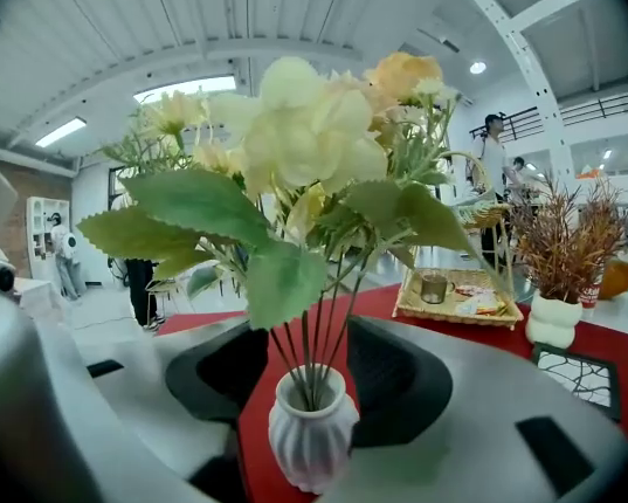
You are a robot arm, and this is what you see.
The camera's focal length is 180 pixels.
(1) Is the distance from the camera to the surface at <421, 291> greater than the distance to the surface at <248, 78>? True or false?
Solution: False.
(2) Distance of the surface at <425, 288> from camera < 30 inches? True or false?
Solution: True.
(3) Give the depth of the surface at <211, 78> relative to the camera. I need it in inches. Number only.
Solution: 42.6
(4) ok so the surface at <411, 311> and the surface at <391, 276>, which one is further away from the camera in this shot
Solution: surface at <391, 276>
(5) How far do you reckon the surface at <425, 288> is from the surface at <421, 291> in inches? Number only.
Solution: 0.4
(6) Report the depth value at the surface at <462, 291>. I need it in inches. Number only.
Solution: 13.1
